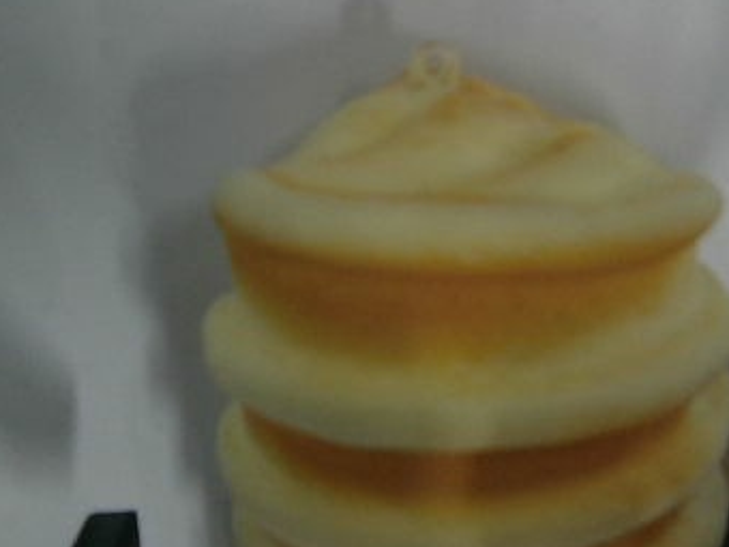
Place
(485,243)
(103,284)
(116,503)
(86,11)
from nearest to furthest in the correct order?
(485,243) < (86,11) < (103,284) < (116,503)

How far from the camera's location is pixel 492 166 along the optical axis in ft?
0.360

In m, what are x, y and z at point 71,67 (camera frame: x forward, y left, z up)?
(0.128, 0.038, 0.027)

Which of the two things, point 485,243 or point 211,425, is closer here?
point 485,243

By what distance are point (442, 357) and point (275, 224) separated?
2.3 centimetres

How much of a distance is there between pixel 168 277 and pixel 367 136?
4.5cm

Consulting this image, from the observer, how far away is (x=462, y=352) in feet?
0.343

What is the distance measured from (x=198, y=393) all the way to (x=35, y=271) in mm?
32

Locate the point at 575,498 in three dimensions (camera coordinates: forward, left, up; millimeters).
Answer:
(110, -23, -24)

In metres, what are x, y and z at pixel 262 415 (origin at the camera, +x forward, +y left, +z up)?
(0.114, 0.012, -0.016)

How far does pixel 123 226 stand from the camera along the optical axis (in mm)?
141

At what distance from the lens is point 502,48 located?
4.93 inches

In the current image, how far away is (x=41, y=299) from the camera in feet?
0.487

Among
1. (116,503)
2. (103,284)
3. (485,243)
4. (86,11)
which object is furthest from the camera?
(116,503)

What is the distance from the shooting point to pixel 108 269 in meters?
0.145

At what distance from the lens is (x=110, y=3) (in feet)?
0.404

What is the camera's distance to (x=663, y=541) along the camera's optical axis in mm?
120

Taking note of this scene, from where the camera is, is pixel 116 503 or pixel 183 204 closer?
pixel 183 204

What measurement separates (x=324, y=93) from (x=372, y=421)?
45mm

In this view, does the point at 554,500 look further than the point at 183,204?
No

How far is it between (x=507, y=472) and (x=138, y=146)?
6.5 centimetres

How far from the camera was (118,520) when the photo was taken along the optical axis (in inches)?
5.74

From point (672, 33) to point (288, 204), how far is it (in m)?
0.054
